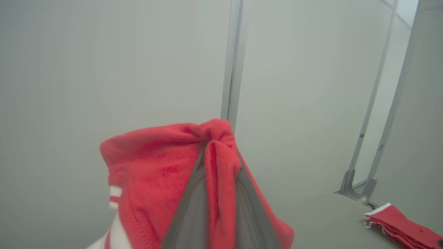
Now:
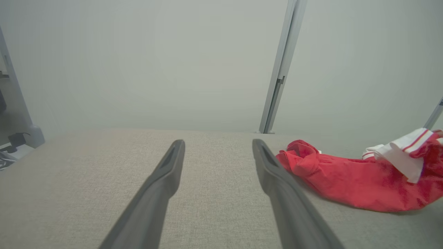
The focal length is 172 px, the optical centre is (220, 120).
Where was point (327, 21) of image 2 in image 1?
[263, 81]
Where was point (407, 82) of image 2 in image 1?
[334, 124]
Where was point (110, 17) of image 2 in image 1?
out of view
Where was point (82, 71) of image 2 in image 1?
out of view
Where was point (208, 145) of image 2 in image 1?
out of view
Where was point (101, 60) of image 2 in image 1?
out of view
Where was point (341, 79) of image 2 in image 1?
[283, 131]
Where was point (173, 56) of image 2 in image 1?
[86, 134]
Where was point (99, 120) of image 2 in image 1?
out of view
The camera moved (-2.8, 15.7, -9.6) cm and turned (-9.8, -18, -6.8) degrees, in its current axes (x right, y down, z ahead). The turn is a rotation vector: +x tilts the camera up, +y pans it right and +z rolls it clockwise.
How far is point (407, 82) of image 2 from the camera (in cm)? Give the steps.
In image 1: (334, 124)
Lens distortion: too large to triangulate
Depth ~ 78.6 cm
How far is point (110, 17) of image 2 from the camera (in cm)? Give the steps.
In image 1: out of view, so can't triangulate
Depth ~ 55.9 cm
